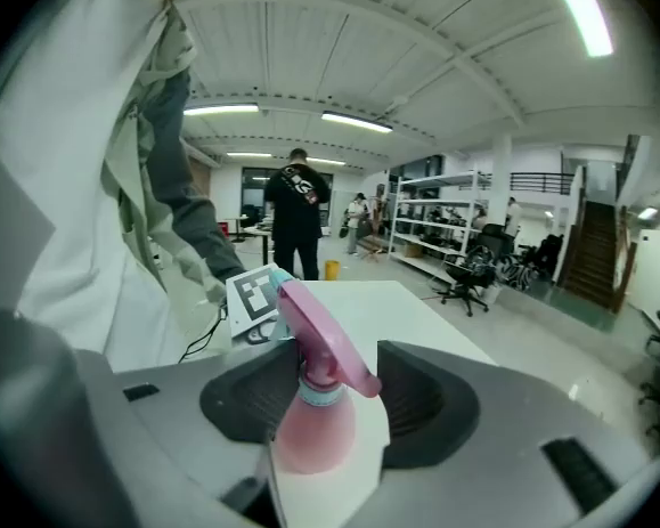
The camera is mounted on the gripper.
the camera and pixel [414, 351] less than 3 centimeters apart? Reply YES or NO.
NO

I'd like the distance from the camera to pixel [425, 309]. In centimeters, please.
It's about 50.4 centimeters away.

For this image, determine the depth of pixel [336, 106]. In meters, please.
2.388 meters or so.

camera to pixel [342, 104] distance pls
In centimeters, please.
Somewhere near 232.5 centimeters.

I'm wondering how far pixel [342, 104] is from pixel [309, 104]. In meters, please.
Estimated: 0.578 meters.

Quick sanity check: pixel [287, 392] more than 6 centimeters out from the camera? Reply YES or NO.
YES

